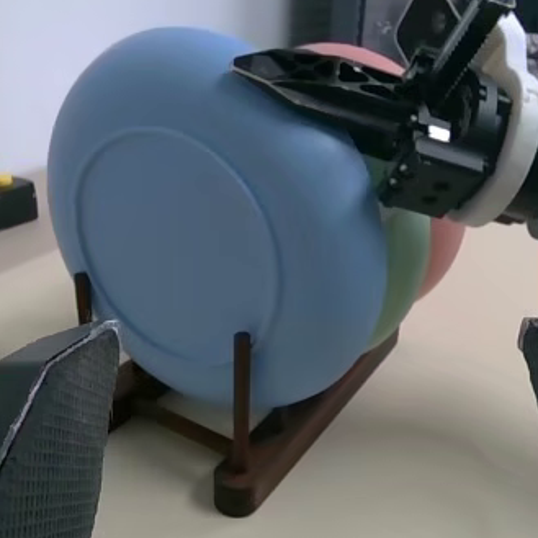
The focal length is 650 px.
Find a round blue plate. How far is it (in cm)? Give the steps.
Pixel: (216, 213)
Endpoints: (75, 83), (354, 362)
Span in pixels = √((354 - 75)² + (362 - 83)²) = 395 px
True span ≈ 18.0 cm
Depth = focal length × true span / span in pixels = 650 × 18.0 / 395 = 29.6 cm
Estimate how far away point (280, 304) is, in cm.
27.3
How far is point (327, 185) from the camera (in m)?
0.25
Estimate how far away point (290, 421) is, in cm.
34.9
